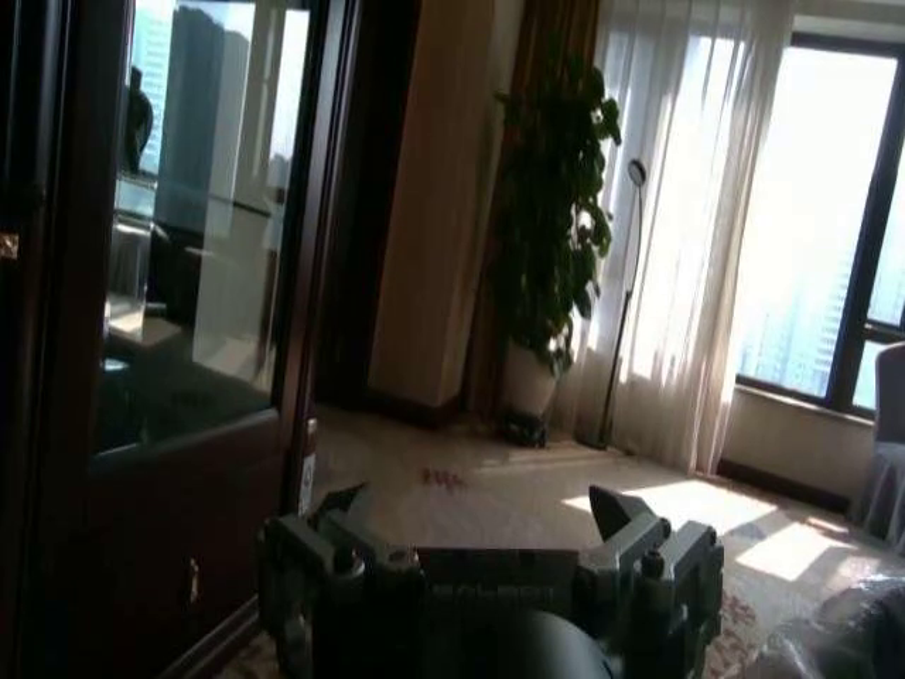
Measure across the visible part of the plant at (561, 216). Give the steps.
Actual span ≈ 64.3 cm
Edges: (498, 214), (610, 218)
Span in the image = √((610 − 498)² + (218 − 214)²) = 112 px
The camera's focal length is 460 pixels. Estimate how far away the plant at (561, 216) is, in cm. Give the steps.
Distance from the camera = focal length × actual span / span in the image = 460 × 64.3 / 112 = 264.1 cm
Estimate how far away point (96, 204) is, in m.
0.51
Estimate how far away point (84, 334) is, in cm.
51.2
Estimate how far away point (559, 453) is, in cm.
262.9
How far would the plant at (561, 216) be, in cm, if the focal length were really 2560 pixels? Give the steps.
Distance from the camera = focal length × actual span / span in the image = 2560 × 64.3 / 112 = 1469.7 cm
